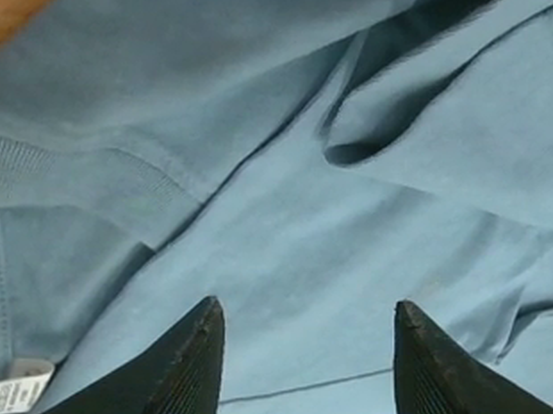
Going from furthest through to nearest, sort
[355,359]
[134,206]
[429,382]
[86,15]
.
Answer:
1. [355,359]
2. [134,206]
3. [86,15]
4. [429,382]

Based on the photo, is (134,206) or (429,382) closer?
(429,382)

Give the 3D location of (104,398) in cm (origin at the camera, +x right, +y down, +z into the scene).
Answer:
(-2.2, 2.5, 9.1)

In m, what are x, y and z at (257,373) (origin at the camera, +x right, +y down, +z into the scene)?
(-0.008, 0.069, 0.287)

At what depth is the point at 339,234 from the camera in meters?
0.25

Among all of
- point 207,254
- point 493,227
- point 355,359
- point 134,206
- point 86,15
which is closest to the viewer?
point 86,15

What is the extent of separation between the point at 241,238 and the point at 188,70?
0.07 metres

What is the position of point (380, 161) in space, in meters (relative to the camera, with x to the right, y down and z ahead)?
(0.031, -0.014, 0.207)

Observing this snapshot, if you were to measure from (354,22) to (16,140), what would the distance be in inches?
3.48

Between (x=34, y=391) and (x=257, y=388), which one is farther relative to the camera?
(x=257, y=388)

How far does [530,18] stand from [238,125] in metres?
0.09

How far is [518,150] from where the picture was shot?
23.5cm

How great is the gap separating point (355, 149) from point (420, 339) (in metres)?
0.11

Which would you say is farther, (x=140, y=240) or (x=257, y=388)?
(x=257, y=388)

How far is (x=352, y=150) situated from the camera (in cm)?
21.2

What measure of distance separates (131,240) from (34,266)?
0.03 metres

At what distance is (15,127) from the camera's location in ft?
0.55

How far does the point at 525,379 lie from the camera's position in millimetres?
429

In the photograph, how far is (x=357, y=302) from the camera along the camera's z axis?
0.29 m

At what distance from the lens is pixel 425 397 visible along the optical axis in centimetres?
10.2

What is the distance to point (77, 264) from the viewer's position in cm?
21.0

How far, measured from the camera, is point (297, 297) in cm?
26.4

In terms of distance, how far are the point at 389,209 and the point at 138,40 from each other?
122mm
